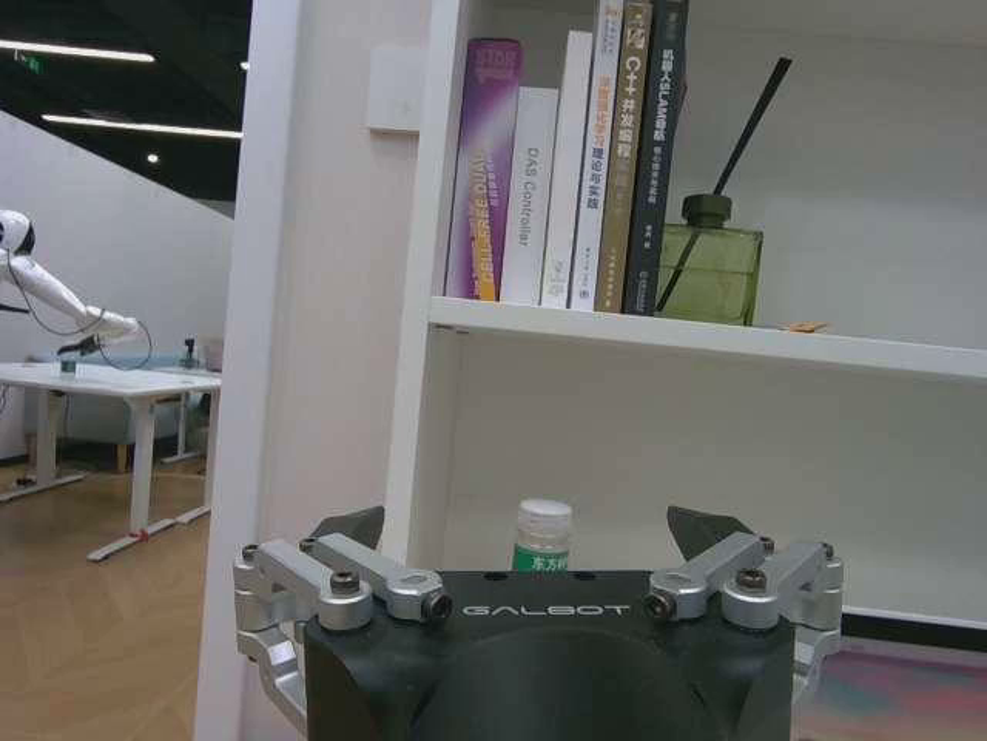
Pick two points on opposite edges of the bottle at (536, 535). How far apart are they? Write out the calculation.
Actual span ~ 3.6 cm
Edge pixels: (517, 533), (569, 539)
Span in the image = sqrt((569 - 517)**2 + (539 - 533)**2) = 52 px
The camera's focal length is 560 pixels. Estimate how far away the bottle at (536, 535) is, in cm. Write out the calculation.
Depth = focal length * actual span / span in the image = 560 * 3.6 / 52 = 38.8 cm
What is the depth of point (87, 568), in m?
2.138
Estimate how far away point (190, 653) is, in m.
1.674
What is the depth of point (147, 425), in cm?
240.1
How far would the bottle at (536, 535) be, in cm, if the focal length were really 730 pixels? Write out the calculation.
Depth = focal length * actual span / span in the image = 730 * 3.6 / 52 = 50.5 cm
